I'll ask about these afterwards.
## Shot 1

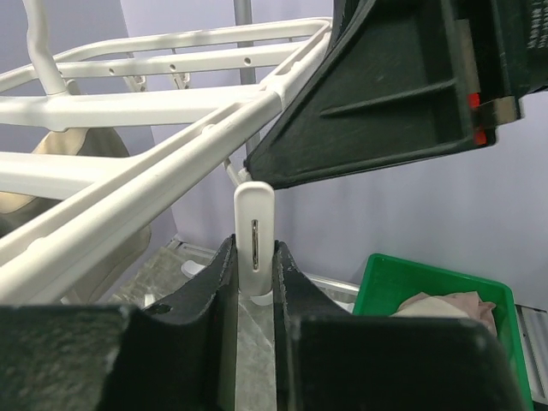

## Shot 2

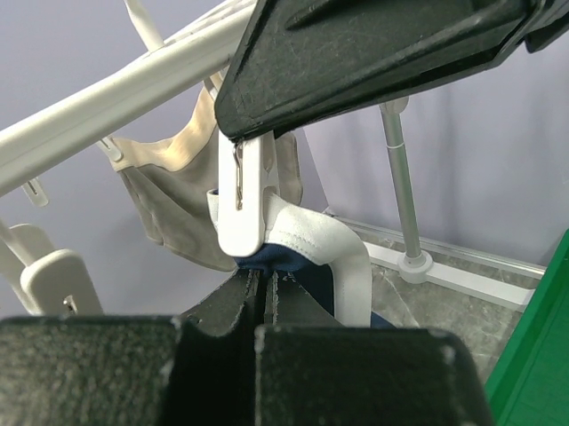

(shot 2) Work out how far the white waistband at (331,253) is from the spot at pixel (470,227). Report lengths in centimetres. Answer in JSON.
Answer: {"value_cm": 60.7}
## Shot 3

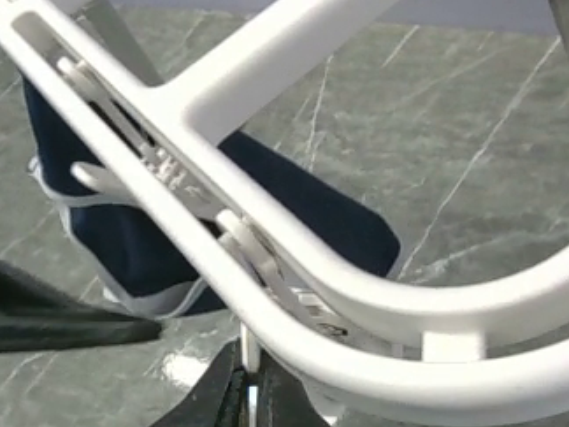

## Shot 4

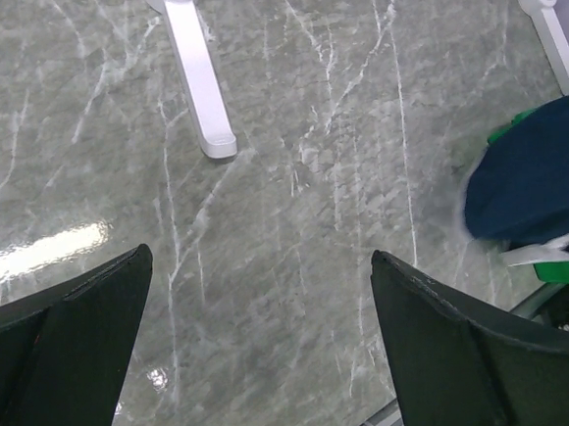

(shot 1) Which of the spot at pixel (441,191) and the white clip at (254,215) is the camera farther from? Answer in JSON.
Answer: {"value": "spot at pixel (441,191)"}
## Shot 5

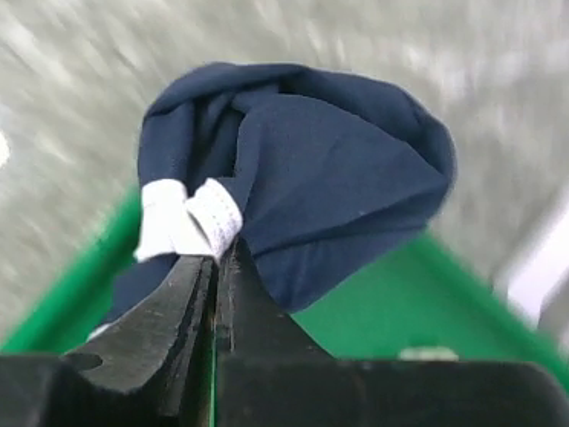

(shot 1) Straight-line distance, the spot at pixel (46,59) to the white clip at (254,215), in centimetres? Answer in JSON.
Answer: {"value_cm": 19.5}
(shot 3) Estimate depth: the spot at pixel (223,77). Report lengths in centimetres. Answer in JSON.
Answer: {"value_cm": 16.8}
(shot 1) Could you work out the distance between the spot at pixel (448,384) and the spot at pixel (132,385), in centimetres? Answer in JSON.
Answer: {"value_cm": 3.5}
